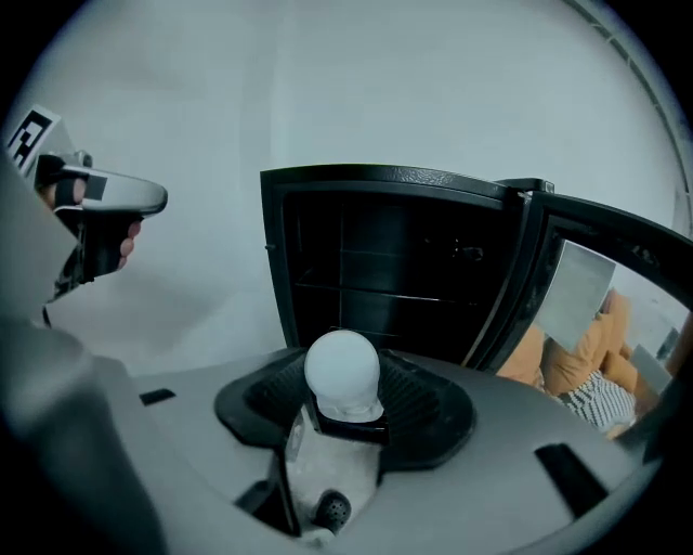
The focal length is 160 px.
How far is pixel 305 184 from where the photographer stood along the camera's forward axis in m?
0.187

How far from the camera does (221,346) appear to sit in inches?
19.52

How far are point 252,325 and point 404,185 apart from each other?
2.543ft

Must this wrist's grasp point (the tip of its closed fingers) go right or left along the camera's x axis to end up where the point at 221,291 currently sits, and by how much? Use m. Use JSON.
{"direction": "left", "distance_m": 0.438}

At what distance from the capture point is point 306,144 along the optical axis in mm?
450

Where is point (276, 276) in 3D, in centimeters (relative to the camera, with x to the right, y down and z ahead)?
(-11.4, 0.7, 25.6)

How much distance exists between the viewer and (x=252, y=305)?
0.665 meters

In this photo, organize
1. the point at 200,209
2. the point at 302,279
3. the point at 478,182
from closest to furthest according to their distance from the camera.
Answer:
1. the point at 478,182
2. the point at 302,279
3. the point at 200,209

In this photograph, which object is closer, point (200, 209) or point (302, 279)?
point (302, 279)

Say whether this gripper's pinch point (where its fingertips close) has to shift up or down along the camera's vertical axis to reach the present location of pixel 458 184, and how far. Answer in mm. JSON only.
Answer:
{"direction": "up", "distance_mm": 155}

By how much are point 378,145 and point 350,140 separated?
0.290 feet

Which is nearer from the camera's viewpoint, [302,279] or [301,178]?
[301,178]

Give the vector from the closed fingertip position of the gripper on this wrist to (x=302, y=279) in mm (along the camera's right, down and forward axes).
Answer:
(-71, -42, 181)

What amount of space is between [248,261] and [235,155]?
0.409 meters

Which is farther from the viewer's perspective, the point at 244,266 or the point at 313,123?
the point at 244,266

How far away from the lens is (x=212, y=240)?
446mm

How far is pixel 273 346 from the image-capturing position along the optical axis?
0.814 metres

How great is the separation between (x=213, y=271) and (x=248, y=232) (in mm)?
192

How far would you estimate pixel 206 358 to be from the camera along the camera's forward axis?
1.398ft

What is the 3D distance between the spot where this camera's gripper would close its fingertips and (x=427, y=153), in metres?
0.561

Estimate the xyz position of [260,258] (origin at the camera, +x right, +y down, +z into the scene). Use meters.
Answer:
(-0.336, -0.056, 0.596)

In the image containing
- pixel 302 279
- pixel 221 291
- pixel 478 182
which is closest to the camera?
pixel 478 182

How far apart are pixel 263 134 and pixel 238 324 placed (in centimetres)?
71.0

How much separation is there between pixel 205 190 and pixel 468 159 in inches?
31.95

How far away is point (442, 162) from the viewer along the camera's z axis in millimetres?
399

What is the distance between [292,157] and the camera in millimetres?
474

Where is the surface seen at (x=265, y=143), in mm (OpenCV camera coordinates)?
(-267, -429, 429)
